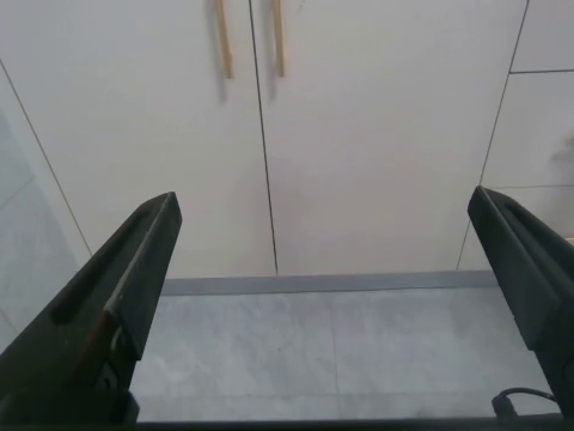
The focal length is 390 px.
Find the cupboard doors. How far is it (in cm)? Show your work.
Position in the image: (156, 132)
Endpoints: (43, 146), (259, 123)
Apparent size = √((259 - 43)² + (146 - 123)²) = 217 px
True size ≈ 38.1 cm
Depth = focal length × true size / apparent size = 390 × 38.1 / 217 = 68.5 cm
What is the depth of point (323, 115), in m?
0.660
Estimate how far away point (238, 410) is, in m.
0.765
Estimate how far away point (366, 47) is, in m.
0.594
